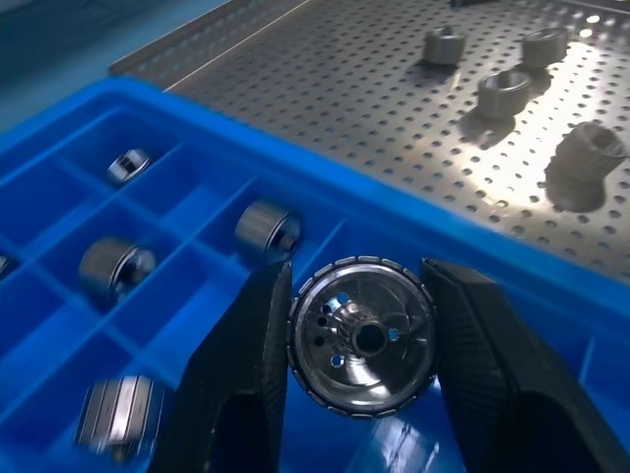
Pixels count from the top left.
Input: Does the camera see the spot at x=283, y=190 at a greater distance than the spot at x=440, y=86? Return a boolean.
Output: False
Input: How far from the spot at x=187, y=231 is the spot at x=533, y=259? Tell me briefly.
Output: Best guess: 17.9 centimetres.
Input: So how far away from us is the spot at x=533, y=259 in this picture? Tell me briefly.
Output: It's 14.6 centimetres away.
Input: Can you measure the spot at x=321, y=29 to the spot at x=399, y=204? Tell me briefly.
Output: roughly 31.4 centimetres
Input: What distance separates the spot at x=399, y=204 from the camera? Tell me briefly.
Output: Looks like 16.8 centimetres.
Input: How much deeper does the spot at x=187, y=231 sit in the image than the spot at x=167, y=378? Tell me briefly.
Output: That's about 7.6 centimetres.
